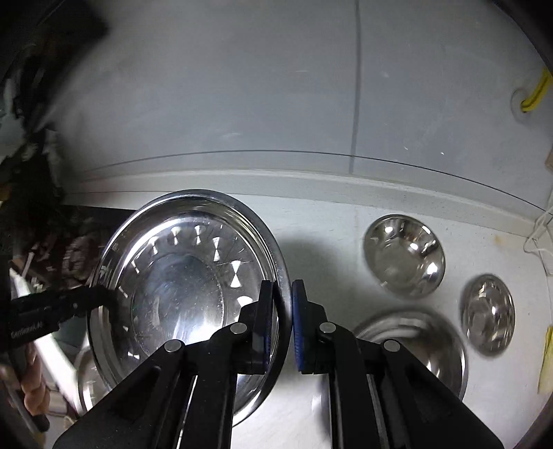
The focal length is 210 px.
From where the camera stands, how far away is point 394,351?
6.0cm

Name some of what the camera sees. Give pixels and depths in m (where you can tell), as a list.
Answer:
- tiled wall (241, 103): 0.261 m
- larger bowl (414, 345)

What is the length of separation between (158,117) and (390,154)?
39.4 centimetres

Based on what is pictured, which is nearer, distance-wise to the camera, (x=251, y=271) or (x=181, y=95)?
(x=251, y=271)

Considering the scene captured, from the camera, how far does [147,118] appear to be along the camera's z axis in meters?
0.304

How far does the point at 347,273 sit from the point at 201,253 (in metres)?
0.174

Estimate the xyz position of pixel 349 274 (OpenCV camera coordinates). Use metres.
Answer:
(0.087, 0.050, 0.245)

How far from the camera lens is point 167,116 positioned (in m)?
0.296

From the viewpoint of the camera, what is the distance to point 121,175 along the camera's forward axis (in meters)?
0.459

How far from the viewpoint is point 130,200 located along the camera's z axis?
1.302 feet

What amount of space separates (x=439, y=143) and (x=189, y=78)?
0.377m

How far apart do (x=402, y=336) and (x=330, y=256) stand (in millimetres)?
133

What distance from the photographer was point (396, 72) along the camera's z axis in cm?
16.8

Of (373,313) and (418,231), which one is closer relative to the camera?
(373,313)

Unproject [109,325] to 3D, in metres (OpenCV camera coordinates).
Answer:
(-0.142, 0.078, 0.125)

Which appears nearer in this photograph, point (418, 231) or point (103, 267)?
point (103, 267)

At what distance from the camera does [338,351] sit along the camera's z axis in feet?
0.206

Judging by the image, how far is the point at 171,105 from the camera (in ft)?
0.906
